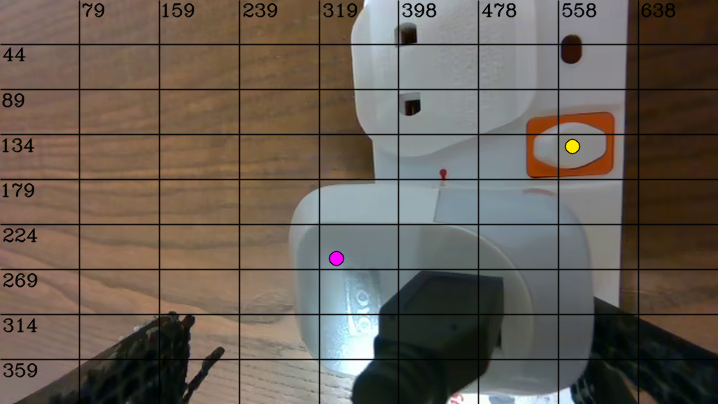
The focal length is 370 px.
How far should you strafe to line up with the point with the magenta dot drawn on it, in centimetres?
left by 0.4 cm
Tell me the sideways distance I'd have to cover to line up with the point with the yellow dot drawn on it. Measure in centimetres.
right by 5.5 cm
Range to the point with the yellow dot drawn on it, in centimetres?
9.2 cm
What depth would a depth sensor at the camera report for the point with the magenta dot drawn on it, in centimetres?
8.5 cm
